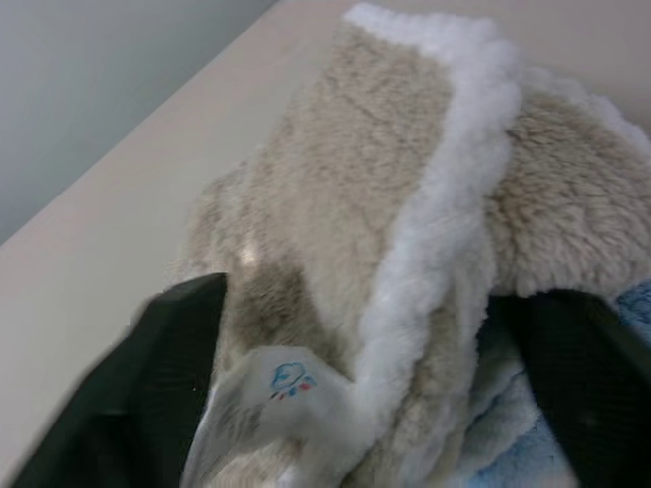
how far away is the spot at pixel (429, 299) from the camera in this shot
Give it in inches. Number only.
Answer:
2.6
how far away is the towel at (356, 193) from the camera in this shot
Give it in inches. Number only.
Answer:
3.4
how far away is the spot at pixel (534, 314) from the camera in this shot
Give it in inches. Number only.
Answer:
3.0
how far away is the spot at pixel (590, 209) from the camera in this shot
Give it in inches. Number only.
Answer:
2.9
